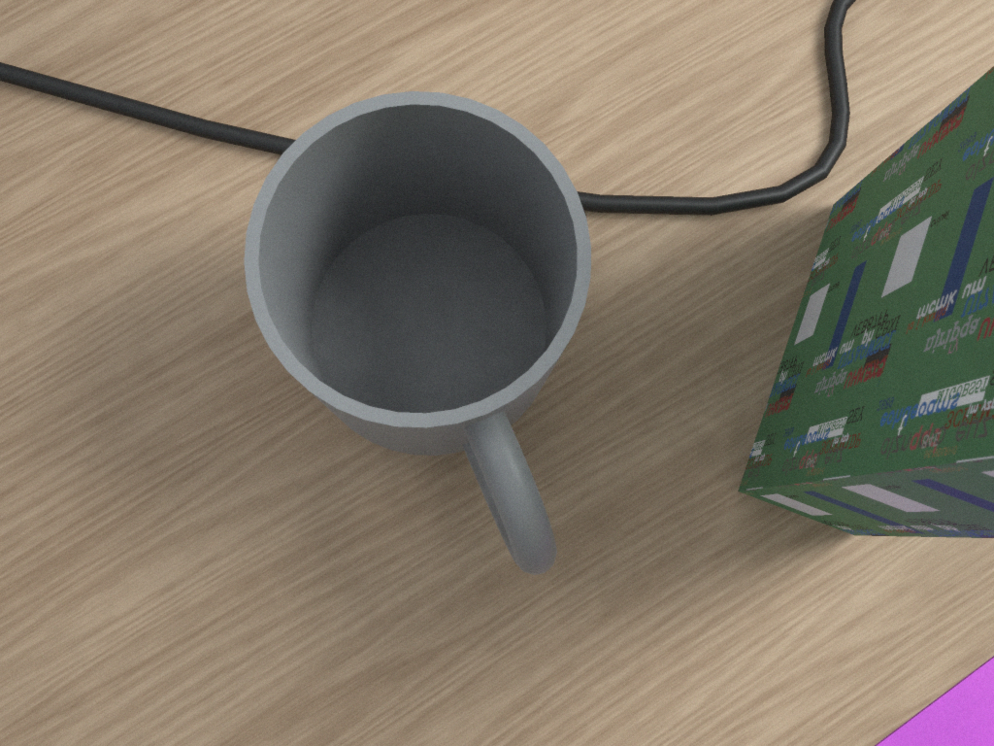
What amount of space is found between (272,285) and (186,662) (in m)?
0.116

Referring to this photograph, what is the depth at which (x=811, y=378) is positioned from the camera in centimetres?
25.3

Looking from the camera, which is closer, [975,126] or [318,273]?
[975,126]

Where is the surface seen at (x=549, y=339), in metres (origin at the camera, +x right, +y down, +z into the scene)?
(0.014, -0.009, 0.264)

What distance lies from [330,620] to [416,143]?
0.132 meters

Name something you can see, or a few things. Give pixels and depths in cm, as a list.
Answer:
- mug (425, 284): 28.6 cm

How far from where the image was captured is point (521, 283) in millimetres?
287

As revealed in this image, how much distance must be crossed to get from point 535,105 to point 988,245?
155mm

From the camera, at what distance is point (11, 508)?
276 millimetres

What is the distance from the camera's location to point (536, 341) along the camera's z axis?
0.934ft

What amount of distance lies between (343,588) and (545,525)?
0.084 metres

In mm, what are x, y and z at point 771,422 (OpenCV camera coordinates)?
(76, 14, 276)

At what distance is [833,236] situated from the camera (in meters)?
0.284

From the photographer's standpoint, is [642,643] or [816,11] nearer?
[642,643]

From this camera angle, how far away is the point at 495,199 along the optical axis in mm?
261

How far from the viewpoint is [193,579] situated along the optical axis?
27.5 cm

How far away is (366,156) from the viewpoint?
0.777ft
